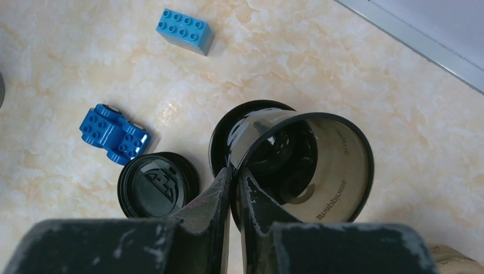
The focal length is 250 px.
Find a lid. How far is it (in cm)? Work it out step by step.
Pixel: (158, 182)
Edge pixels: (117, 190), (198, 179)
Apparent size = sqrt((198 - 117)^2 + (190 - 179)^2) = 82 px
Physical size ≈ 10.1 cm
Depth = focal length * physical size / apparent size = 250 * 10.1 / 82 = 30.8 cm
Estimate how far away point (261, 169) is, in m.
0.210
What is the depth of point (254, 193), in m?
0.102
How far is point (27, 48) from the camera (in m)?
0.403
